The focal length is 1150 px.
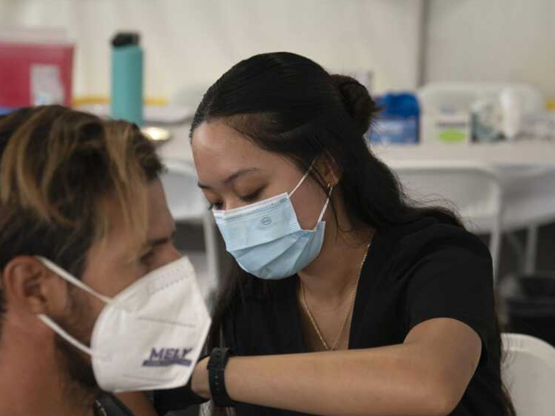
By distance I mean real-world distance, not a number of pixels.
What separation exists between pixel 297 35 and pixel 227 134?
3.62 m

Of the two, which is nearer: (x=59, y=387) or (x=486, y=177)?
(x=59, y=387)

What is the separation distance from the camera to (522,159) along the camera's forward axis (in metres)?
3.06

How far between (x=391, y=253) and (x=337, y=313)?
0.12m

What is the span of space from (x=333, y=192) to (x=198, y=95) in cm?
245

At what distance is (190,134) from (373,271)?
0.30 m

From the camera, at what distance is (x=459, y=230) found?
59.3 inches

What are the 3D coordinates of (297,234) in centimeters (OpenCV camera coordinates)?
(3, 3, 150)

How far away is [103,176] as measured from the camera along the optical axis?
42.5 inches

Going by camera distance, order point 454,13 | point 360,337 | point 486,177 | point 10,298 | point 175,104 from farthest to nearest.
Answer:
point 454,13, point 175,104, point 486,177, point 360,337, point 10,298

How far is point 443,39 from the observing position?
488 centimetres

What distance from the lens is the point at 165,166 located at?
1195mm

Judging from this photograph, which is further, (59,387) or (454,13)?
(454,13)

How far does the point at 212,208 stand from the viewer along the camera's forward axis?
1537 millimetres

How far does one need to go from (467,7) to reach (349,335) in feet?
11.6

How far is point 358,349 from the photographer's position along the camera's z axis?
1.40 meters

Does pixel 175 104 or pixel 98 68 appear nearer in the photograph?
pixel 175 104

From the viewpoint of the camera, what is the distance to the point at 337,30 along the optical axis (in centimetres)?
497

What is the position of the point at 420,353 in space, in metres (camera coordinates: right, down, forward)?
(0.16, 0.16, 1.28)

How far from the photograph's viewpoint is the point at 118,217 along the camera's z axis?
1.09m

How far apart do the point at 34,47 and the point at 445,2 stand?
2.02m

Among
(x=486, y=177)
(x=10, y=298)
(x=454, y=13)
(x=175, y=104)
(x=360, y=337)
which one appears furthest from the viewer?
(x=454, y=13)

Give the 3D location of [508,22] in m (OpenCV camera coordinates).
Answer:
(0.97, -0.78, 4.79)
